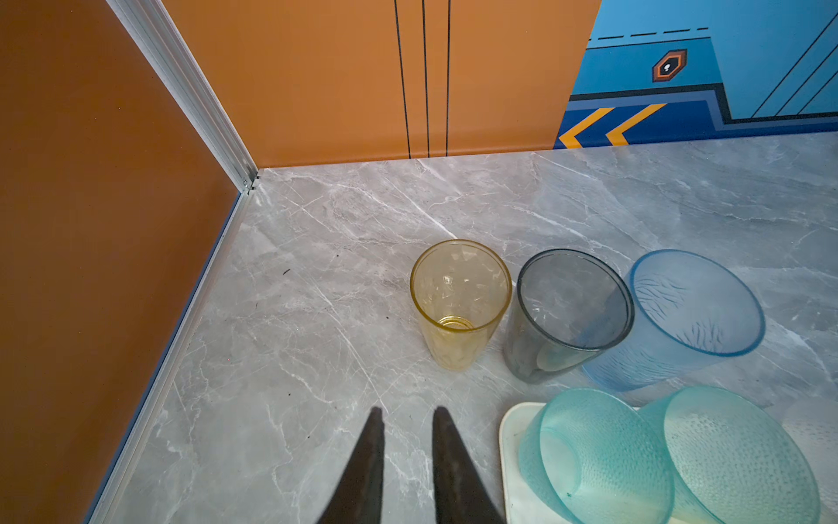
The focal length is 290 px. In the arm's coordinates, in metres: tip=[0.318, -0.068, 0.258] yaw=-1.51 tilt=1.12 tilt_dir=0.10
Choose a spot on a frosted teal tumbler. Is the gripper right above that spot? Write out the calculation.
Frosted teal tumbler: at (595, 464)
Where the gripper would land: (423, 474)
Offset right in the image ~ 0.148 m
Offset up in the image ~ 0.002 m
Image right, in the arm's axes = (cos(yaw), sin(yaw)) = (cos(-1.51), sin(-1.51)) = (0.061, -0.998)
Image up, in the arm's axes = (-sin(yaw), cos(yaw)) = (0.998, 0.061)
Move = offset right * image right + offset up * image up = 0.148 * (0.061, -0.998) + 0.002 * (0.998, 0.061) = (0.011, -0.148) m
New position = tip + move = (0.318, -0.068) + (0.011, -0.148) = (0.329, -0.216) m
Distance to move = sqrt(0.011**2 + (-0.148)**2) = 0.148 m
Lined up (within 0.02 m)? 0.148 >= 0.02, so no
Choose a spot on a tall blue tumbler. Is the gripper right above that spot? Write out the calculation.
Tall blue tumbler: at (699, 319)
Where the gripper would land: (423, 474)
Offset right in the image ~ 0.237 m
Offset up in the image ~ 0.091 m
Image right, in the arm's axes = (cos(yaw), sin(yaw)) = (cos(-1.51), sin(-1.51)) = (0.061, -0.998)
Image up, in the arm's axes = (-sin(yaw), cos(yaw)) = (0.998, 0.061)
Move = offset right * image right + offset up * image up = 0.237 * (0.061, -0.998) + 0.091 * (0.998, 0.061) = (0.105, -0.231) m
New position = tip + move = (0.318, -0.068) + (0.105, -0.231) = (0.423, -0.299) m
Distance to move = sqrt(0.105**2 + (-0.231)**2) = 0.254 m
Lined up (within 0.02 m)? 0.254 >= 0.02, so no
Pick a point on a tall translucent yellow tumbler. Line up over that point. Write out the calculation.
Tall translucent yellow tumbler: at (467, 263)
Where the gripper would land: (423, 474)
Offset right in the image ~ 0.050 m
Offset up in the image ~ 0.147 m
Image right, in the arm's axes = (cos(yaw), sin(yaw)) = (cos(-1.51), sin(-1.51)) = (0.061, -0.998)
Image up, in the arm's axes = (-sin(yaw), cos(yaw)) = (0.998, 0.061)
Move = offset right * image right + offset up * image up = 0.050 * (0.061, -0.998) + 0.147 * (0.998, 0.061) = (0.150, -0.041) m
New position = tip + move = (0.318, -0.068) + (0.150, -0.041) = (0.468, -0.109) m
Distance to move = sqrt(0.150**2 + (-0.041)**2) = 0.156 m
Already lined up (within 0.02 m)? 0.156 >= 0.02, so no
